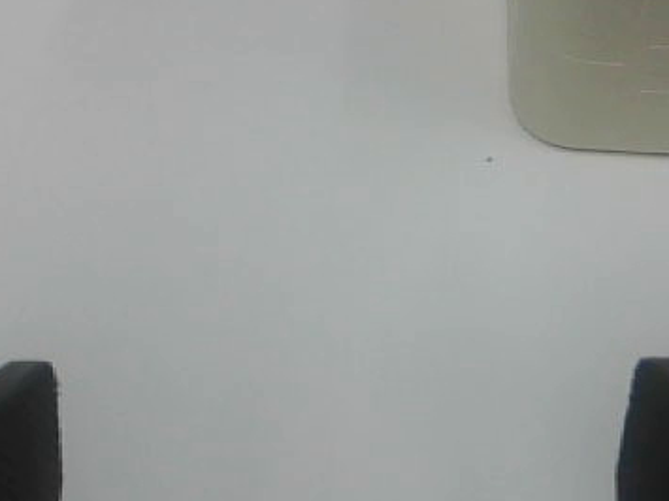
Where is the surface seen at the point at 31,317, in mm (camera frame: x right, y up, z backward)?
(-128, -28, -402)

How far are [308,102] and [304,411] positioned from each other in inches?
6.63

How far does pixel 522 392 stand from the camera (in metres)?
0.379

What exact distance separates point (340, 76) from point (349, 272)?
0.122 meters

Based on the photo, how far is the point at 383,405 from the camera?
37.6 cm

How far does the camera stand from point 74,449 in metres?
0.368

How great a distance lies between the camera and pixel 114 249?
0.421 meters

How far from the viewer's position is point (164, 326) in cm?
39.8

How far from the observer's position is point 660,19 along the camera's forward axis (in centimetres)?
37.5

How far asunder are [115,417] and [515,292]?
0.564 feet

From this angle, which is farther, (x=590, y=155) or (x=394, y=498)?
(x=590, y=155)

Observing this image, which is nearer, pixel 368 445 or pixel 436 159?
pixel 368 445

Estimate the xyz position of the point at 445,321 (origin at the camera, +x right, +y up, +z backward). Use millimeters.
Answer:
(47, -29, -398)

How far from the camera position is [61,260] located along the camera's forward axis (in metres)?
0.418

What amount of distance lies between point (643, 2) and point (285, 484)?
23.3cm

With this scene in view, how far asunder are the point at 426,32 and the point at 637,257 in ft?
0.558

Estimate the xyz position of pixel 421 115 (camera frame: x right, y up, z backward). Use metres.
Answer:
(0.043, 0.067, -0.466)

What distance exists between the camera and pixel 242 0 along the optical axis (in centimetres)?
51.9

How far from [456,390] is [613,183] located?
0.134m

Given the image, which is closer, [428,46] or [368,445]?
[368,445]

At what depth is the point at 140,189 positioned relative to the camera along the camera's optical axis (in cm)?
44.1
